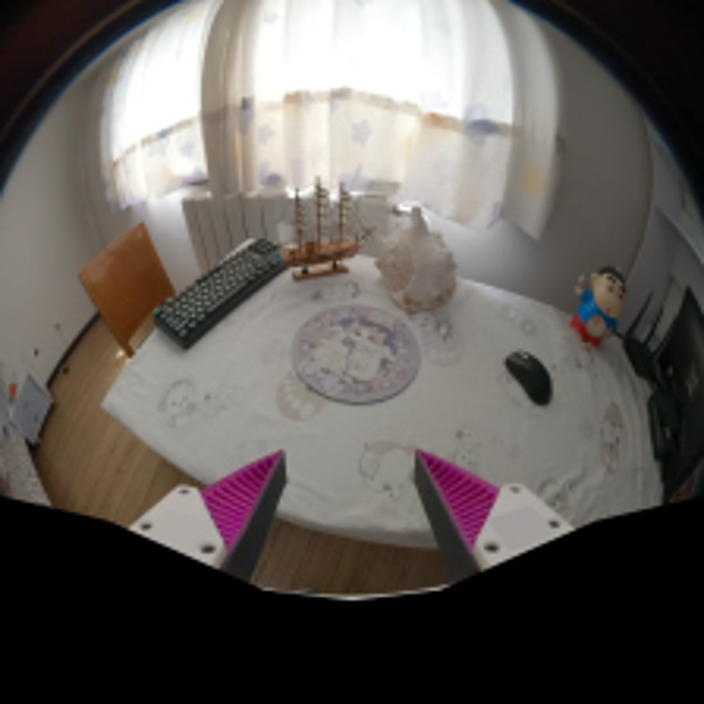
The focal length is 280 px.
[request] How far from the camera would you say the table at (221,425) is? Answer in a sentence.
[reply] By my estimate, the table at (221,425) is 37.1 cm from the camera.
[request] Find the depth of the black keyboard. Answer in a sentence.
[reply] The distance between the camera and the black keyboard comes out to 51.3 cm.
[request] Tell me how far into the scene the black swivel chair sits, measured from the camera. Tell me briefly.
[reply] There isn't a black swivel chair in this view.
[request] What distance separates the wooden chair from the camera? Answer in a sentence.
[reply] The distance from the camera to the wooden chair is 72.5 cm.
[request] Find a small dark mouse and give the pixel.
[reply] (529,375)
